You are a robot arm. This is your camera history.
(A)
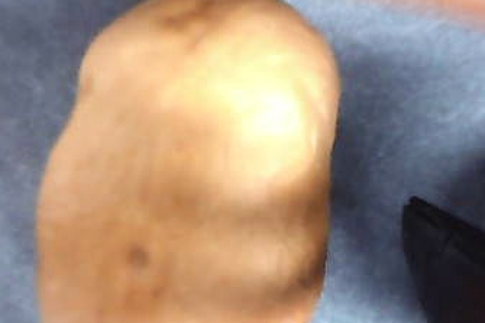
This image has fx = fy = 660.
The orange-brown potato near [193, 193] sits two centimetres from the gripper's fingertips.
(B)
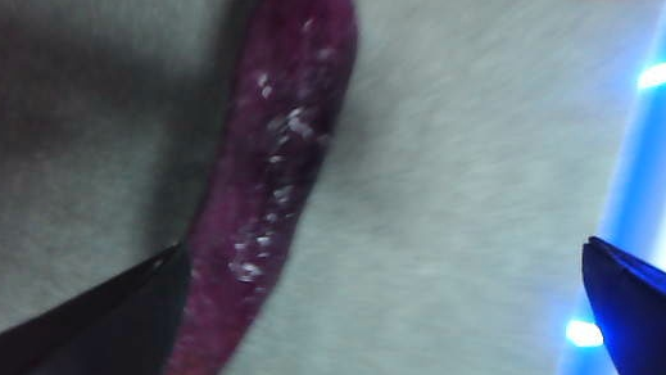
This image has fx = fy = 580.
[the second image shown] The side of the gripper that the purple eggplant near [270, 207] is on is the left.
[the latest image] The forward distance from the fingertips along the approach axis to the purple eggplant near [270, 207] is four centimetres.
